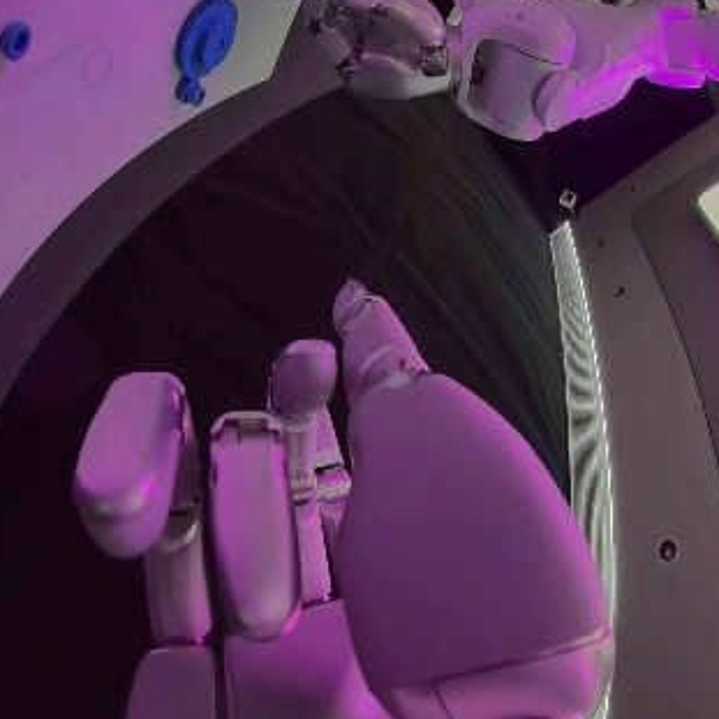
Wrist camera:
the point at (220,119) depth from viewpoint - 339 mm.
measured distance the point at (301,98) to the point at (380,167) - 713 mm.
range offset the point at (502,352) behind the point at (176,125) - 993 mm.
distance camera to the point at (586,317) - 1817 mm.
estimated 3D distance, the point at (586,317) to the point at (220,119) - 2274 mm.
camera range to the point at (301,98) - 510 mm.
